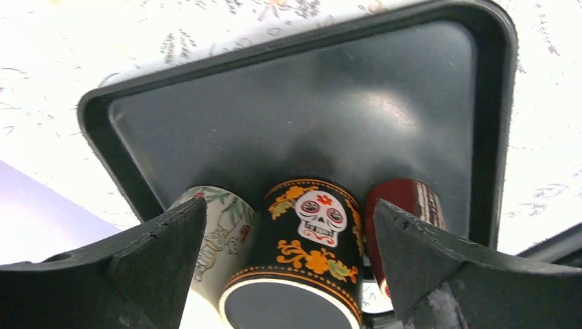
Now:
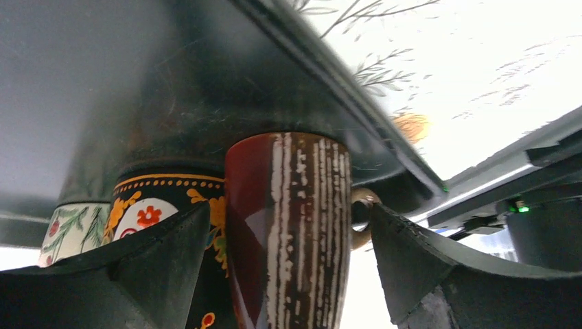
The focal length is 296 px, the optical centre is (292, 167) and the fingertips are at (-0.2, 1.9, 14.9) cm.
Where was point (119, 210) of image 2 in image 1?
[299, 190]
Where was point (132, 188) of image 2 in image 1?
[310, 183]
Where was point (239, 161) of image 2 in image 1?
[384, 193]
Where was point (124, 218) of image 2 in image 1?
[305, 195]
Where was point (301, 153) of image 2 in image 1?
[431, 199]
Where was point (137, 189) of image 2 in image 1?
[314, 185]
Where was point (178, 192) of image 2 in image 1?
[340, 196]
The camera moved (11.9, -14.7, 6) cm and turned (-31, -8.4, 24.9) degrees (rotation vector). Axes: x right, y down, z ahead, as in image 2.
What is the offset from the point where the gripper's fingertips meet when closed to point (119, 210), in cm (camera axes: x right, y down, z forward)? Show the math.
In image 1: (299, 190)
Lens distortion: small
Corrected for the turn = (299, 190) rotated by (31, 8.4, -24.9) degrees = (318, 7)
Shift in y = 7 - 210 = -203 px
Pixels from centre = 7 - 167 = -160 px
Depth = (focal length * move down - pixels from centre * move ahead) / shift = (296 * (-14.7) - (-160) * 6) / (-203) = (-4351.2 - (-960)) / (-203) = -3391.2 / (-203) = 16.7 cm
Right of the camera = (x - centre x) * depth / focal length = (119 - 292) * 16.7 / 296 = -9.8 cm
Down from the camera = (y - centre y) * depth / focal length = (210 - 167) * 16.7 / 296 = 2.4 cm
From the fingertips = (right, down, depth) - fingertips = (-9.8, 2.4, 16.7) - (-0.2, 1.9, 14.9) = (-9.6, 0.5, 1.8) cm
Between the fingers? no
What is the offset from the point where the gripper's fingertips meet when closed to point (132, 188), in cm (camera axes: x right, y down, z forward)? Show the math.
In image 1: (310, 183)
Lens distortion: small
Corrected for the turn = (310, 183) rotated by (31, 8.4, -24.9) degrees = (327, -8)
Shift in y = -8 - 188 = -196 px
Pixels from centre = -8 - 167 = -175 px
Depth = (focal length * move down - pixels from centre * move ahead) / shift = (296 * (-14.7) - (-175) * 6) / (-196) = (-4351.2 - (-1050)) / (-196) = -3301.2 / (-196) = 16.8 cm
Right of the camera = (x - centre x) * depth / focal length = (132 - 292) * 16.8 / 296 = -9.1 cm
Down from the camera = (y - centre y) * depth / focal length = (188 - 167) * 16.8 / 296 = 1.2 cm
From the fingertips = (right, down, depth) - fingertips = (-9.1, 1.2, 16.8) - (-0.2, 1.9, 14.9) = (-8.9, -0.7, 1.9) cm
Between the fingers? no
